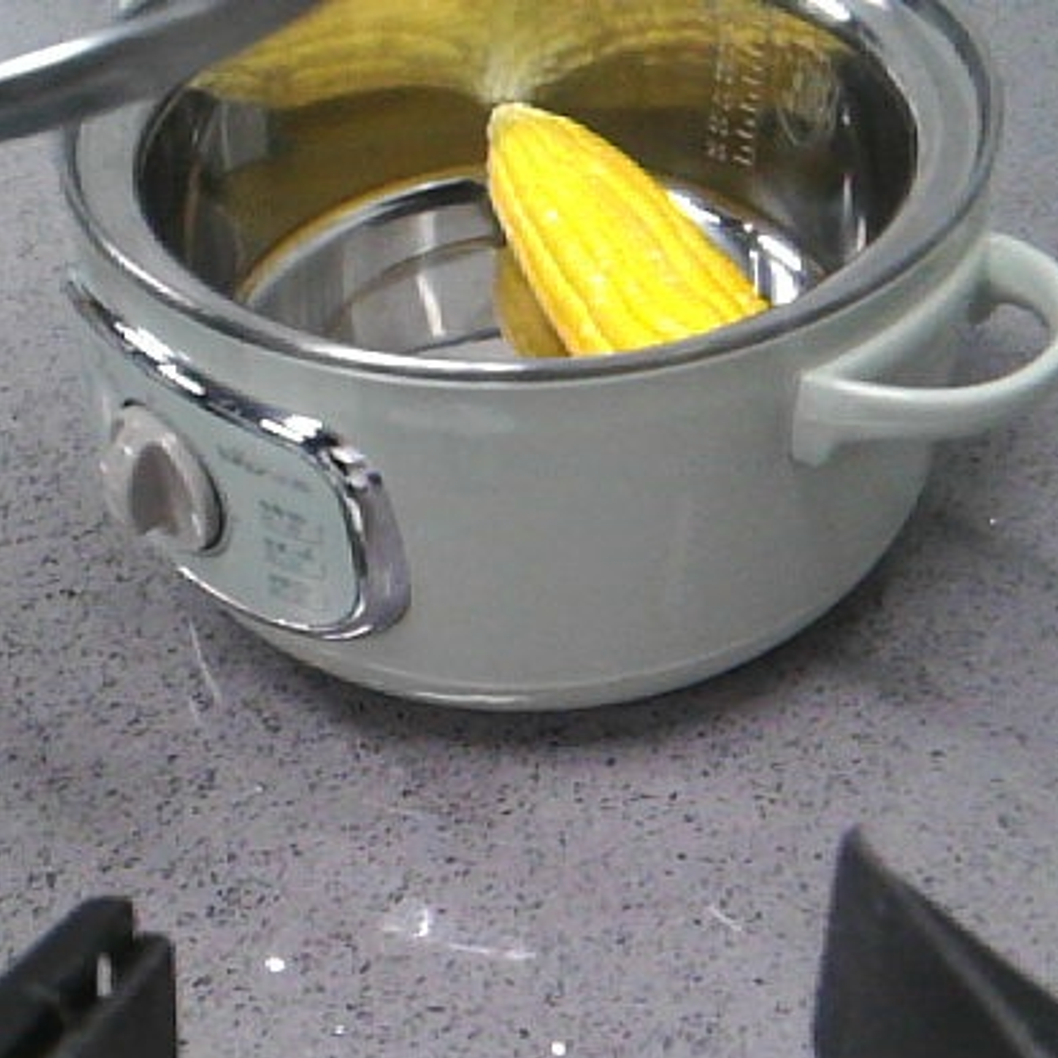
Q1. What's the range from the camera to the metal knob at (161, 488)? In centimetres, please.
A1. 32.6 centimetres

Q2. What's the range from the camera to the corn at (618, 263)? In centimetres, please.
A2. 36.3 centimetres

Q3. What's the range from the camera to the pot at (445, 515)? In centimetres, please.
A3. 29.7 centimetres

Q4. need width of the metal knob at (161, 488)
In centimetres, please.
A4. 3.4 centimetres

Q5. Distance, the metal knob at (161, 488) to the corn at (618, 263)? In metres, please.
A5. 0.138 metres

